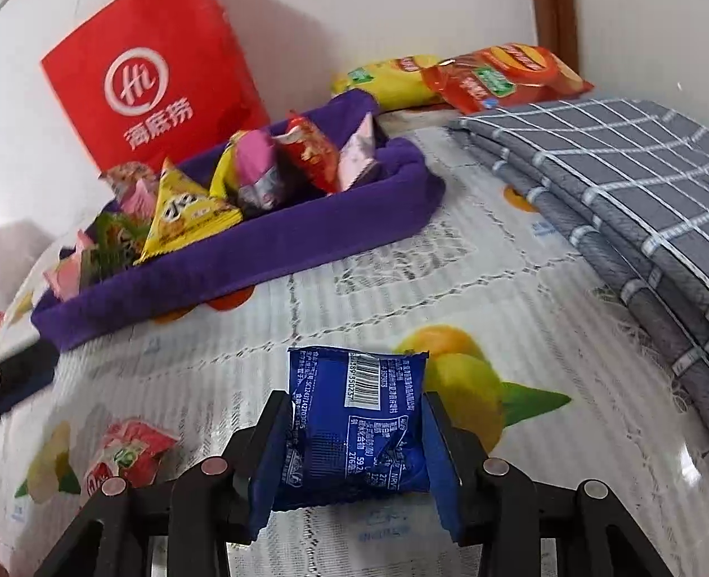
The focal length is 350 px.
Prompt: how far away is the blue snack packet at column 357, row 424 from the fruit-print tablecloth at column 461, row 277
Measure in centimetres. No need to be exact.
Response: 9 centimetres

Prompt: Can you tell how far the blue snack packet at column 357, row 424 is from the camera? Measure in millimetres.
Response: 102 millimetres

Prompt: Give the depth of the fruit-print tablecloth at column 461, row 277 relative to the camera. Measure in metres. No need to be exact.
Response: 0.17 metres

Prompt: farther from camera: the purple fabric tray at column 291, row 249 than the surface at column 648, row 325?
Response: yes

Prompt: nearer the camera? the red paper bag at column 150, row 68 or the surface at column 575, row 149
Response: the surface at column 575, row 149

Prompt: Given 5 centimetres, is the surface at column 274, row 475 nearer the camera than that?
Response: no

